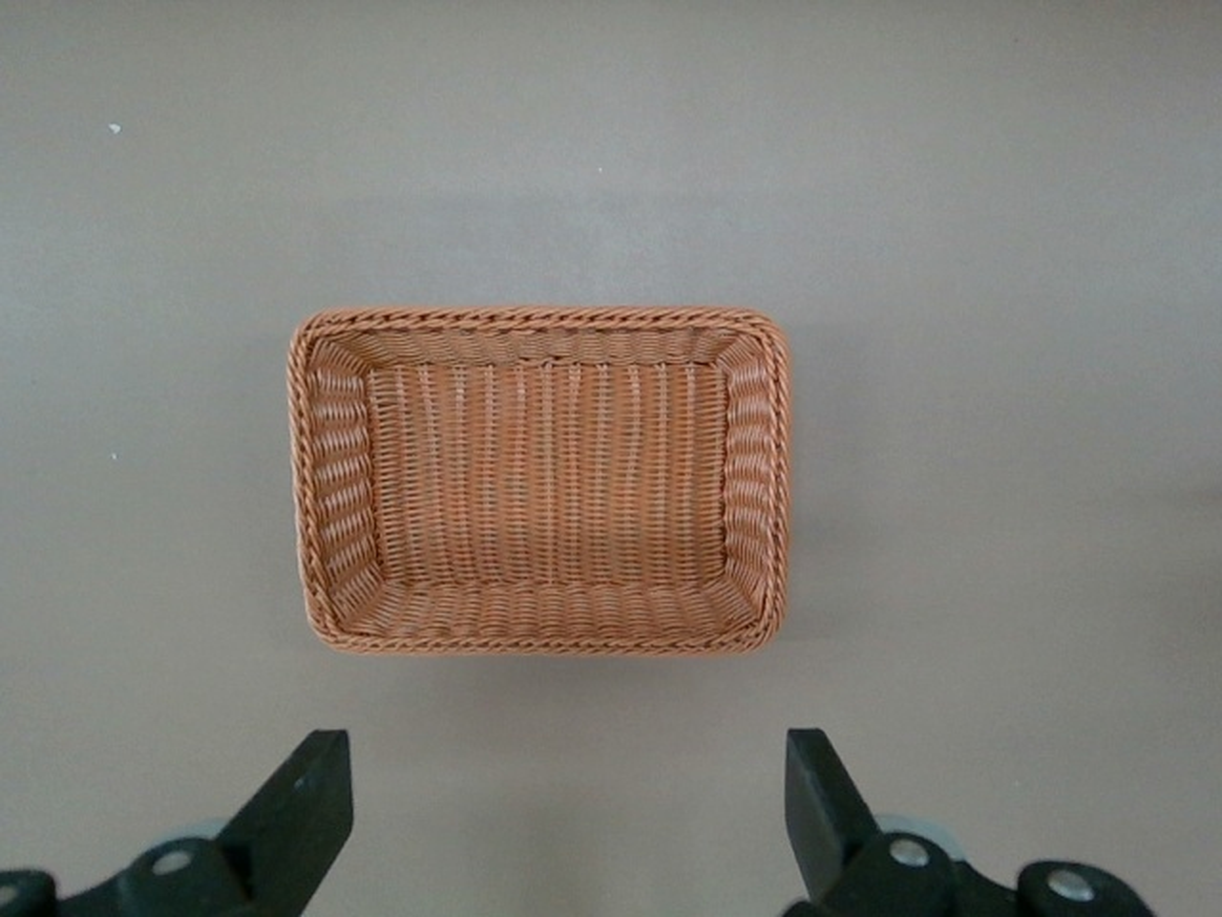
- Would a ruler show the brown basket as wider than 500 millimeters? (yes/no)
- no
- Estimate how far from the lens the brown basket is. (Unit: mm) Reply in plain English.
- From where the picture was taken, the brown basket is about 574 millimeters away.
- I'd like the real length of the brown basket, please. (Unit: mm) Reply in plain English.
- The estimated length of the brown basket is 343 millimeters.
